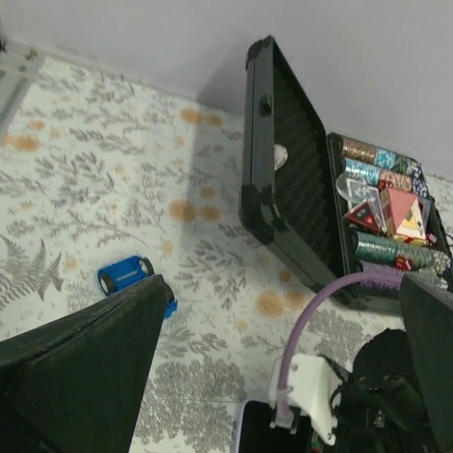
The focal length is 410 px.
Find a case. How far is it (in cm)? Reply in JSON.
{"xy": [293, 207], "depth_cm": 51.4}
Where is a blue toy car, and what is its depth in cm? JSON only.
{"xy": [117, 276], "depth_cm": 46.9}
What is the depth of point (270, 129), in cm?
46.8
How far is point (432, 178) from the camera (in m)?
0.895
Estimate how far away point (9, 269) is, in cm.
44.7
